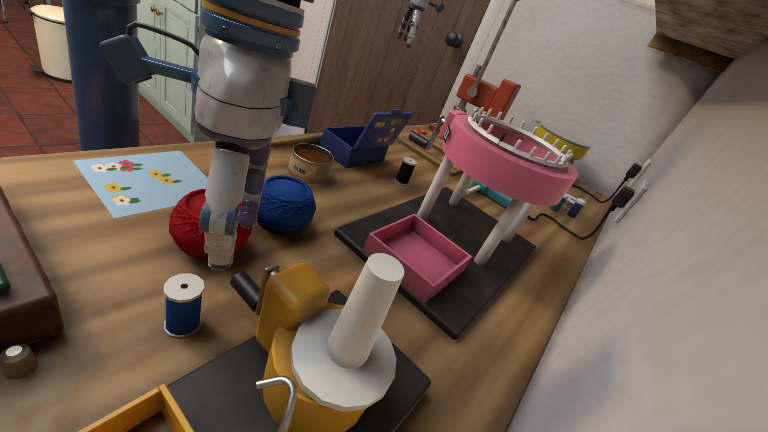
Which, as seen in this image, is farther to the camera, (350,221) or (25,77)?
(25,77)

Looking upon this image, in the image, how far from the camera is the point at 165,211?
0.42m

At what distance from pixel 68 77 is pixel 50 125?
0.59 m

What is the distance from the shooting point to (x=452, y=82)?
145.8cm

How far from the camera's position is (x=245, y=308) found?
0.35 meters

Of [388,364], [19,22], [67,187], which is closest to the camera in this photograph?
[388,364]

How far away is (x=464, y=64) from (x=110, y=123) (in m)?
1.22

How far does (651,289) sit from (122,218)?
0.52 meters

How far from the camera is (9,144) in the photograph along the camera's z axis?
1.51m

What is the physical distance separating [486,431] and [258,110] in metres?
0.34

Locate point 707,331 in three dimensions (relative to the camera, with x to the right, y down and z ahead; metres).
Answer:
(0.146, 0.052, 0.154)

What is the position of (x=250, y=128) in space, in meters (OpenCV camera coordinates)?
(-0.081, -0.053, 0.209)

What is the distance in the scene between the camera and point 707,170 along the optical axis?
0.35 m

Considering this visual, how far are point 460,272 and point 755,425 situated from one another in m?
0.40

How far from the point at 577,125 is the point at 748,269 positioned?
3.977 feet

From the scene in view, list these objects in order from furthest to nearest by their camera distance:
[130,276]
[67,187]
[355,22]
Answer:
1. [355,22]
2. [67,187]
3. [130,276]

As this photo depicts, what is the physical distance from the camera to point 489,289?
0.49 meters

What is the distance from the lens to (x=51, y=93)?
1.95 metres

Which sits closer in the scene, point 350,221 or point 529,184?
point 529,184

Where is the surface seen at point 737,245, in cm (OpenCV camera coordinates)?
(19.1, 1.6, 18.5)

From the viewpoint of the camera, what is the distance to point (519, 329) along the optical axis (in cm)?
46.5

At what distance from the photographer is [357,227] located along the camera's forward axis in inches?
19.89

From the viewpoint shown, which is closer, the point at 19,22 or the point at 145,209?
the point at 145,209
